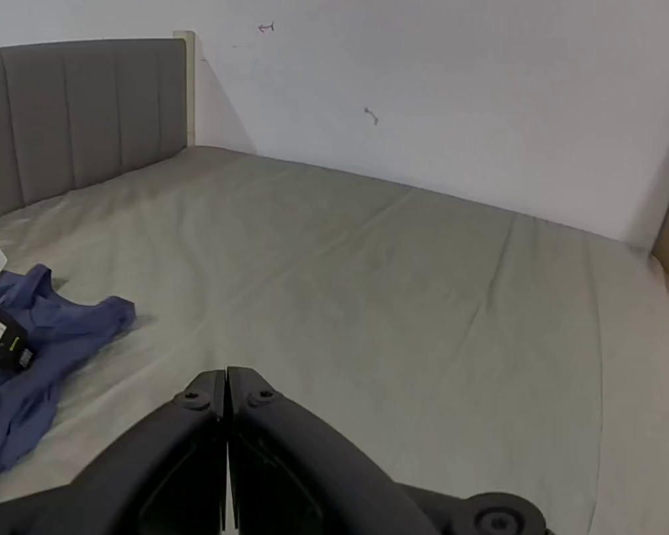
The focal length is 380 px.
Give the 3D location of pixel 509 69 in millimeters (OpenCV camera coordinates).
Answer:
(471, -464, 823)

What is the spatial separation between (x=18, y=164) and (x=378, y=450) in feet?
2.684

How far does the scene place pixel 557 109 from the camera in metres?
0.831

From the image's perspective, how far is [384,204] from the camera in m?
0.871

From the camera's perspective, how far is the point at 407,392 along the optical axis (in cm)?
40.8

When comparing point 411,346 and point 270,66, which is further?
point 270,66

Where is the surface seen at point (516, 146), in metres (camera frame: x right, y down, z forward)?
(0.493, -0.289, 0.908)

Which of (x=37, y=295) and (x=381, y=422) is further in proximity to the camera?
(x=37, y=295)

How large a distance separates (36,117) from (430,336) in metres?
0.843

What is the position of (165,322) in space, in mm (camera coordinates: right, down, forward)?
(-202, 73, 429)

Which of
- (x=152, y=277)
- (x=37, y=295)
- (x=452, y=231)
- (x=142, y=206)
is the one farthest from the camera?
(x=452, y=231)

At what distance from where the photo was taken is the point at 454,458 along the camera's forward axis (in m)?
0.340

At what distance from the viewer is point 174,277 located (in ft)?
1.671

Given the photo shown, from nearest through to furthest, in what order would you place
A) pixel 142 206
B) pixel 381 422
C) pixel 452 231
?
1. pixel 381 422
2. pixel 142 206
3. pixel 452 231

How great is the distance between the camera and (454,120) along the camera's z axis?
0.928 m

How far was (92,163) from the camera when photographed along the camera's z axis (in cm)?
76.3

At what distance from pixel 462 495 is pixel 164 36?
4.568 feet

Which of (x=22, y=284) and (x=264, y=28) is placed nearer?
(x=22, y=284)

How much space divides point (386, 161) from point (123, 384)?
888 mm

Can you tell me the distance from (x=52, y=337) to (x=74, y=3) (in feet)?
5.056

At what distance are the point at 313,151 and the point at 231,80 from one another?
0.346 metres

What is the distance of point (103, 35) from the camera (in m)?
1.072

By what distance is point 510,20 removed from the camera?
2.492 feet
